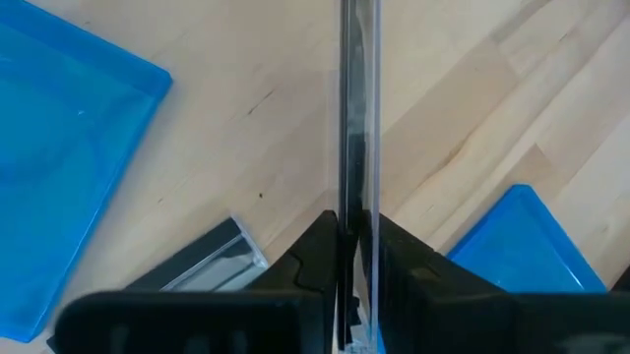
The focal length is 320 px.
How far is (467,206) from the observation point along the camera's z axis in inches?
9.77

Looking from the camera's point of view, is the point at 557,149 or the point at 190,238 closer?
the point at 190,238

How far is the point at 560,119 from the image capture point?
268 millimetres

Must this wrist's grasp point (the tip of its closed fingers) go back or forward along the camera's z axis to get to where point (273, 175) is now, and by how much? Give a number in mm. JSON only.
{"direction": "forward", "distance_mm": 108}

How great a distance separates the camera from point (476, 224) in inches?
9.83

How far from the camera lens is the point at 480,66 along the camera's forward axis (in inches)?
9.91

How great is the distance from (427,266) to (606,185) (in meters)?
0.313

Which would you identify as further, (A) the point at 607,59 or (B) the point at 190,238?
(A) the point at 607,59

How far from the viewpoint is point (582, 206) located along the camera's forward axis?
0.892ft

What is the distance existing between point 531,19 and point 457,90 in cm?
9.5

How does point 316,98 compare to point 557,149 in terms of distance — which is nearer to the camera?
point 316,98

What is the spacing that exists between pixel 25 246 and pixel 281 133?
0.530 feet

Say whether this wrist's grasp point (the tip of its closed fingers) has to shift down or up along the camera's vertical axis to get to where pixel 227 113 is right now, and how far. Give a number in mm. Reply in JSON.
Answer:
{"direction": "up", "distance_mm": 61}

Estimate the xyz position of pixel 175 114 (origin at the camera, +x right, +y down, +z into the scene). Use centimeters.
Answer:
(-8.9, -4.1, 20.4)

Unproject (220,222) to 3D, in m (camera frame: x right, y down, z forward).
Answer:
(-0.062, 0.029, 0.209)

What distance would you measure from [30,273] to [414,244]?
8.48 inches

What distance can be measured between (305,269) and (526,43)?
29.3cm

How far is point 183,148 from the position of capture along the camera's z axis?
20.4 cm

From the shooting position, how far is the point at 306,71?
0.222 metres

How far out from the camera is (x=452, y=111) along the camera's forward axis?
24.6cm

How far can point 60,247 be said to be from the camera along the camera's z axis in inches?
7.19

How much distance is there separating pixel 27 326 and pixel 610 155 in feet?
1.470

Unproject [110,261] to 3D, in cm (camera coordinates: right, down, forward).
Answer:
(-12.6, 5.1, 19.5)

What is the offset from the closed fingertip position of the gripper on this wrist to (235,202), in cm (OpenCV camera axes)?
(-6.3, -0.3, 10.2)

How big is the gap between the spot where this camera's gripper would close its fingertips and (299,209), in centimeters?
11.4
